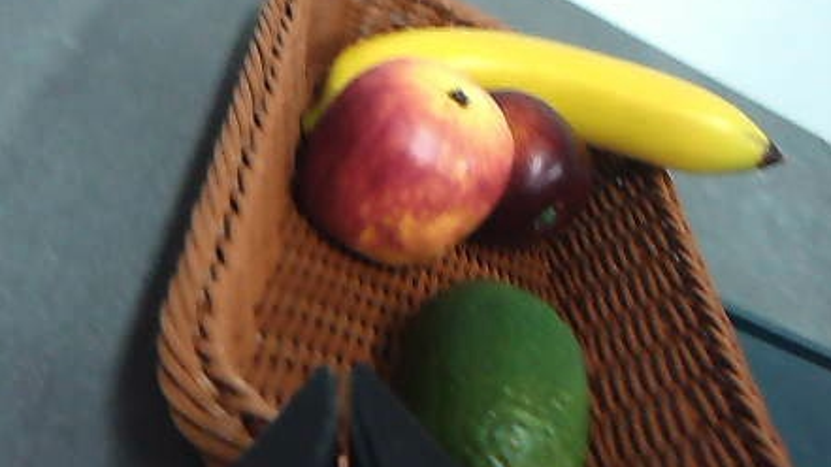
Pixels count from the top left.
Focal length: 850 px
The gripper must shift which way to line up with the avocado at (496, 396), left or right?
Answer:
Right.
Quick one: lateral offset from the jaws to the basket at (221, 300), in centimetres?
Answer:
Left by 2.9 centimetres.
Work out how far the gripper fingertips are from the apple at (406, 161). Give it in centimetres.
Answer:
16.4 centimetres.
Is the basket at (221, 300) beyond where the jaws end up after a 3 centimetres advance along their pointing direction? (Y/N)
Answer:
Y.
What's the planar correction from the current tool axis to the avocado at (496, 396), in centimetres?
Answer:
Right by 4.1 centimetres / down by 6.5 centimetres.
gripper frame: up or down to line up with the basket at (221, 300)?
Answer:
Down.
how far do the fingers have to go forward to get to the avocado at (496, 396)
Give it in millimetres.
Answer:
93 millimetres.
